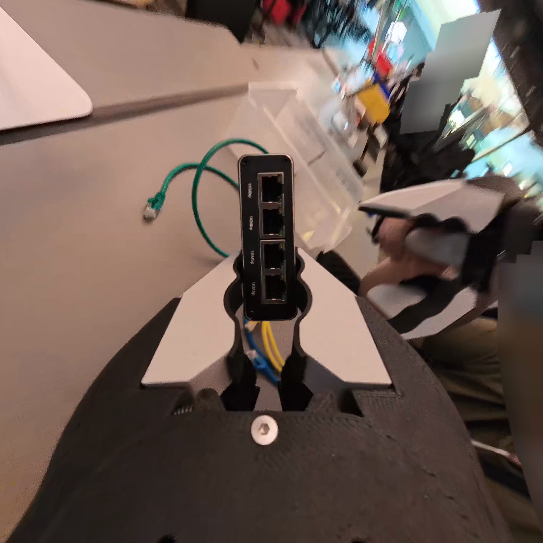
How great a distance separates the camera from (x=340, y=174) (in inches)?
21.44

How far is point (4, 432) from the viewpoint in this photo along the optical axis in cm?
15.0

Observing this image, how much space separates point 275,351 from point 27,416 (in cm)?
22.6

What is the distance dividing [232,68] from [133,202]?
510 mm

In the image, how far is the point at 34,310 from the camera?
18.1 centimetres

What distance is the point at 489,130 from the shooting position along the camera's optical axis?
15.617 ft

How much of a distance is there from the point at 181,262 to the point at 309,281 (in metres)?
0.219

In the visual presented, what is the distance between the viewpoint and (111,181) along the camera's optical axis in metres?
0.260

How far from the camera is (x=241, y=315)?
30.8cm

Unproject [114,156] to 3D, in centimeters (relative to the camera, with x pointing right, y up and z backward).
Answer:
(-18.8, 13.8, -27.3)

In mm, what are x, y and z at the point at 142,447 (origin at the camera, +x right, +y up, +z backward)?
(-27, -37, -48)

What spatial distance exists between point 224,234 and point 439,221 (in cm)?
26.9

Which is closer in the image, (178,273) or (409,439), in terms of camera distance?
(409,439)

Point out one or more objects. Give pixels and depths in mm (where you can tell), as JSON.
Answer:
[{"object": "black switch", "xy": [266, 238], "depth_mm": 116}, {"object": "green cord", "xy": [194, 195]}, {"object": "grey tabletop", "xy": [88, 235], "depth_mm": 225}]

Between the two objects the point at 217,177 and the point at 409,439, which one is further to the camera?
the point at 217,177

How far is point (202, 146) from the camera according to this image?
1.248 ft

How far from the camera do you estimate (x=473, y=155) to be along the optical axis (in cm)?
170.8

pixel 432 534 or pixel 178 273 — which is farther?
pixel 178 273
